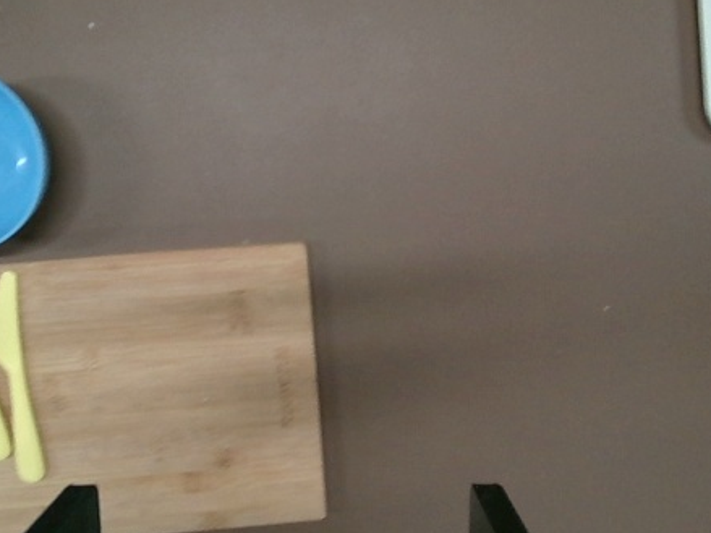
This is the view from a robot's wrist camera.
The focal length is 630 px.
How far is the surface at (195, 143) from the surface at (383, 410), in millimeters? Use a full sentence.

distance from the surface at (195, 143) to the surface at (383, 410) is roughly 272 millimeters

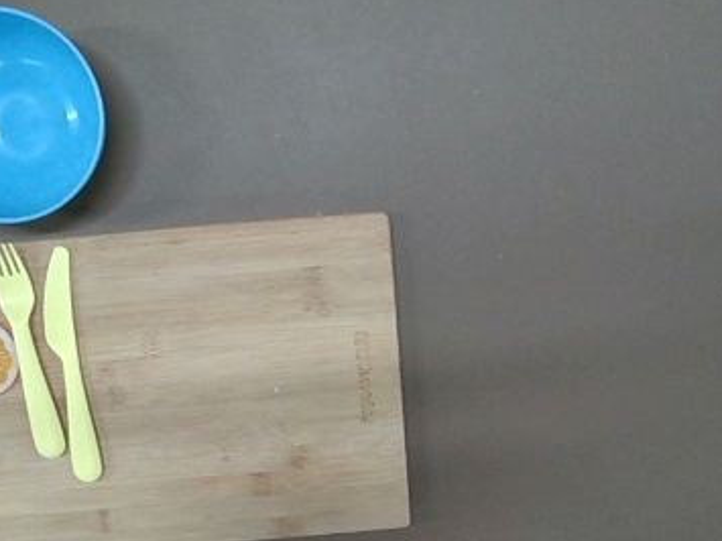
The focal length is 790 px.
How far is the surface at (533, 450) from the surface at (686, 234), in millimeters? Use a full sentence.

distance from the surface at (533, 450) to the surface at (686, 234) is roughly 197 millimeters

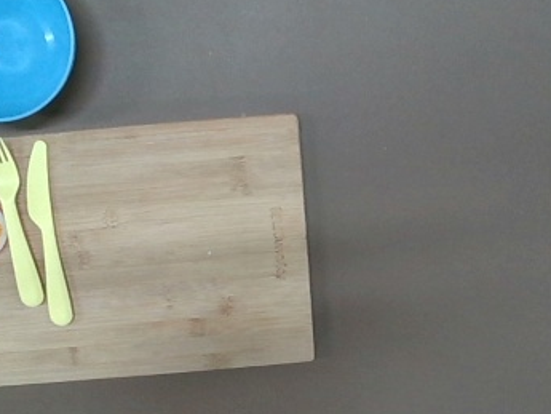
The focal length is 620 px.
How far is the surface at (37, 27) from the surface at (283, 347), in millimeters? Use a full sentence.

distance from the surface at (37, 27) to the surface at (283, 347) is roughly 368 millimeters

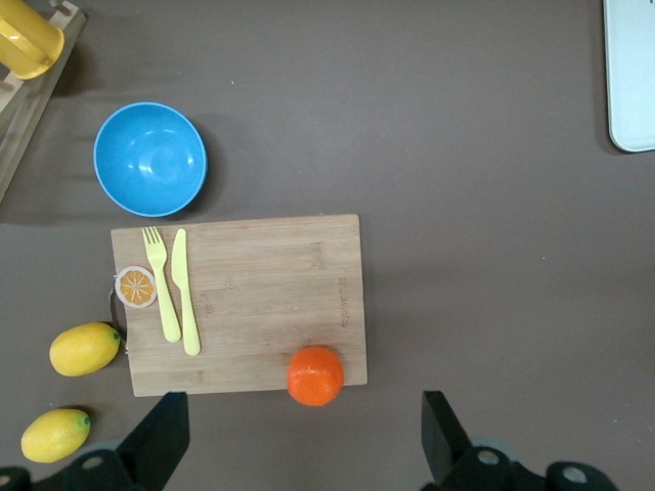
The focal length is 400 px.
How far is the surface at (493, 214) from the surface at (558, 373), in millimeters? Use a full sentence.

distance from the surface at (493, 214) to the surface at (558, 373) is roughly 252 millimeters

